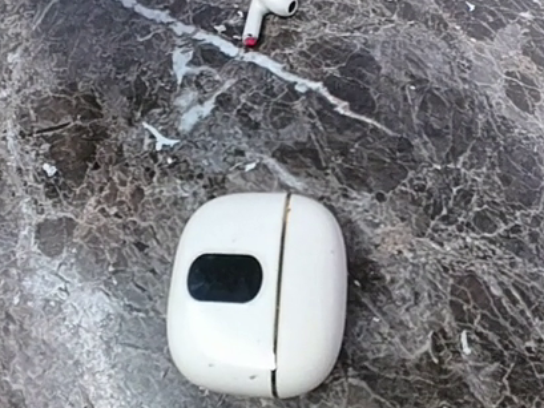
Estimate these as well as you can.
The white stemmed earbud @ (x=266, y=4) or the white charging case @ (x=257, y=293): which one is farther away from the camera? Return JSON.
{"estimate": "white stemmed earbud"}
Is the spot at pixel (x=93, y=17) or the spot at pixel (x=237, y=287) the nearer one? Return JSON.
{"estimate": "spot at pixel (x=237, y=287)"}
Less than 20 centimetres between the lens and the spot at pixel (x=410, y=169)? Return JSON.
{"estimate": true}
